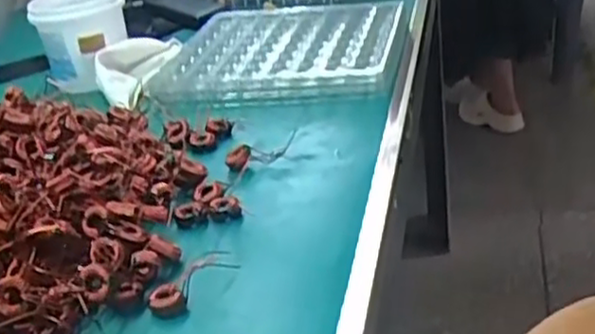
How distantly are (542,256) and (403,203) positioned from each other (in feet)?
1.27

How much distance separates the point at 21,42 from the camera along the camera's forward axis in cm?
139.2

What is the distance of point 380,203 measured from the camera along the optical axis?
0.69 m

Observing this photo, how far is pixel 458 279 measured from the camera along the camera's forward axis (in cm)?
159.9

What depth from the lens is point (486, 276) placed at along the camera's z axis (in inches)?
64.34

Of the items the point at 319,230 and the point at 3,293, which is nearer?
the point at 3,293

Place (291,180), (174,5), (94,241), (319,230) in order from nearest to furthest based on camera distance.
(94,241) < (319,230) < (291,180) < (174,5)

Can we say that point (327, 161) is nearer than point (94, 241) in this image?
No

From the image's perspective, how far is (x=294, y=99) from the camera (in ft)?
2.74

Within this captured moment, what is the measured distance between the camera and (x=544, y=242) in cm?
175.8

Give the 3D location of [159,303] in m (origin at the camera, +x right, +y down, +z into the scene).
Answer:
(-0.098, 0.097, 0.527)

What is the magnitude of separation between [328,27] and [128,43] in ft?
0.85

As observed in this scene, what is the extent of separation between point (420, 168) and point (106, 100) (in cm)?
79.8

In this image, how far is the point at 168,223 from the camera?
62.3 cm

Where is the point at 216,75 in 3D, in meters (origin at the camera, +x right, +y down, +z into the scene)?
(-0.095, -0.108, 0.878)

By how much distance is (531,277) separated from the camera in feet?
5.43

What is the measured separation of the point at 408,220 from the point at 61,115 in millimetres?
1061

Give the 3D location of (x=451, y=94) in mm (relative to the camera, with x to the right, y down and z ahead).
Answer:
(494, -234, 2393)

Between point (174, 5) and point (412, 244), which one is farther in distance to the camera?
point (412, 244)

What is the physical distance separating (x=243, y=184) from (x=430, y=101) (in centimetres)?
80.3

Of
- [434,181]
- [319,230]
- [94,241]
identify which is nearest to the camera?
[94,241]

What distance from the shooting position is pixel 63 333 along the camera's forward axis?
48.5 centimetres

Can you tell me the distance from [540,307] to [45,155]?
1241 mm
